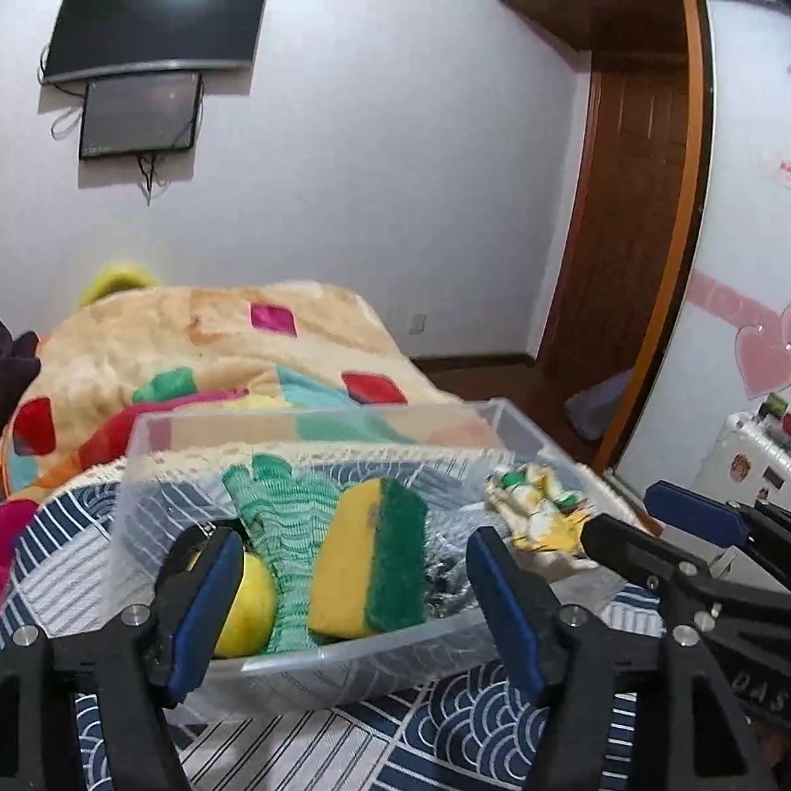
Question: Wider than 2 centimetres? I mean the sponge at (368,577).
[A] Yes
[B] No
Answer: [A] Yes

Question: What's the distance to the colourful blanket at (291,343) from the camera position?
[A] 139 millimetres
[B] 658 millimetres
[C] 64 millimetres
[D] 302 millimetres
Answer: [B] 658 millimetres

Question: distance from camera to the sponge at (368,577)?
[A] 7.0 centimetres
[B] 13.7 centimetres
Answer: [B] 13.7 centimetres

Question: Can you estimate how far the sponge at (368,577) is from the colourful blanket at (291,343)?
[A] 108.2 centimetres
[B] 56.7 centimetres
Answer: [B] 56.7 centimetres

